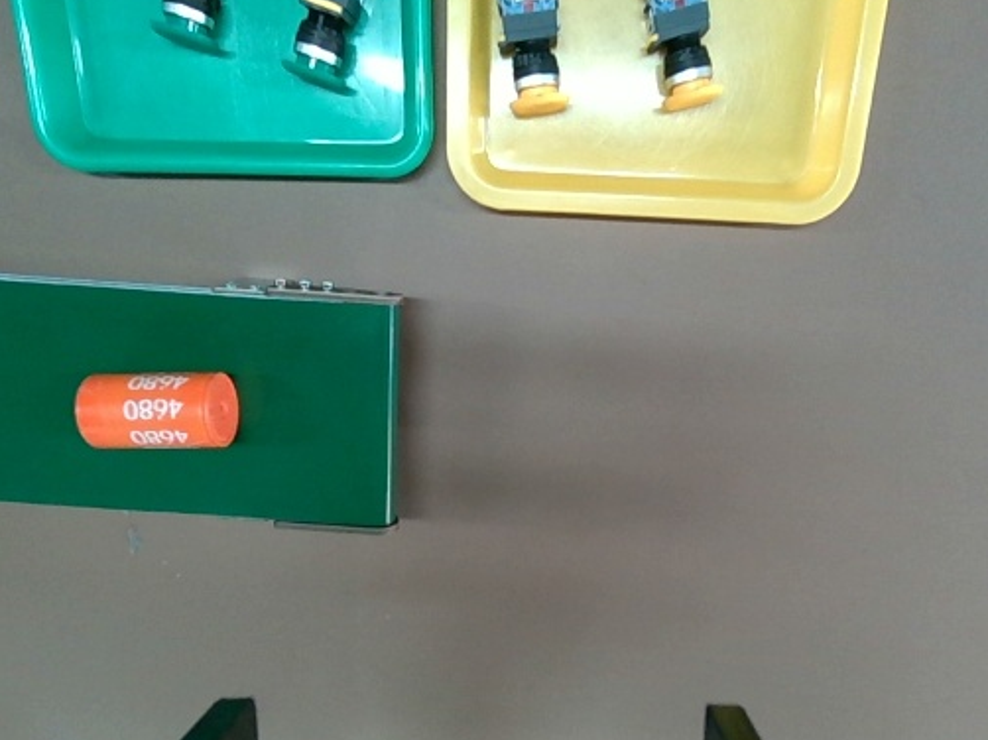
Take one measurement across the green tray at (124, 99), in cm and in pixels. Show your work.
True span ≈ 25.1 cm
Opposite edges: (24, 74), (430, 74)
Span in the image = 430 − 24 = 406 px
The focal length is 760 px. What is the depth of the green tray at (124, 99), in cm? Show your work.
Depth = focal length × true span ÷ span in the image = 760 × 25.1 ÷ 406 = 47.0 cm
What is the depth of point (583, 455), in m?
0.57
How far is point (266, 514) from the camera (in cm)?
51.1
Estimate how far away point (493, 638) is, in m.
0.62
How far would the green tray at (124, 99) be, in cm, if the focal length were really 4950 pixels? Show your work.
Depth = focal length × true span ÷ span in the image = 4950 × 25.1 ÷ 406 = 306.0 cm
